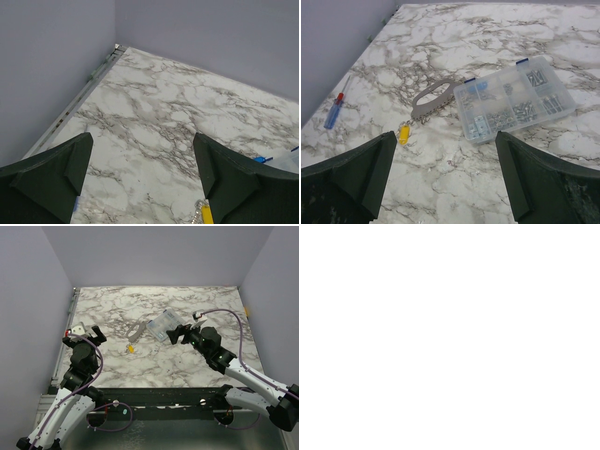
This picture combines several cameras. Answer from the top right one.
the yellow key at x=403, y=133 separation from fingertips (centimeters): 31.3
